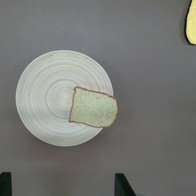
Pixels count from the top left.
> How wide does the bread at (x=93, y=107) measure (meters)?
The bread at (x=93, y=107): about 0.140 m.
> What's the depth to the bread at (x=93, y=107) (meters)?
The bread at (x=93, y=107) sits about 0.538 m away.
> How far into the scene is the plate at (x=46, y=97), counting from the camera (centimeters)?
Looks like 56.3 cm.
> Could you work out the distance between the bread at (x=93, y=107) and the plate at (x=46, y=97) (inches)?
About 6.0 in, straight-line.
